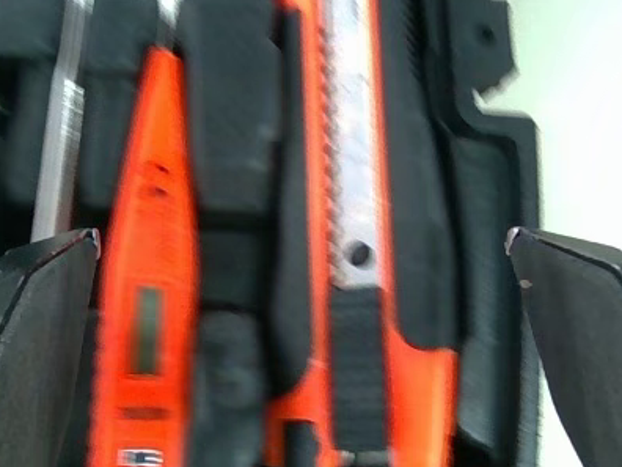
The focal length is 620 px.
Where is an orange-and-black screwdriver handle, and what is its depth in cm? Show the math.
Pixel: (150, 291)
Endpoints: (102, 272), (197, 278)
Apparent size = √((197 − 102)² + (278 − 272)²) = 95 px
True size ≈ 1.9 cm
Distance = focal length × true size ÷ apparent size = 620 × 1.9 ÷ 95 = 12.4 cm
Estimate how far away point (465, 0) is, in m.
0.14
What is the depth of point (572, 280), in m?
0.09
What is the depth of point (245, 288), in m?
0.13
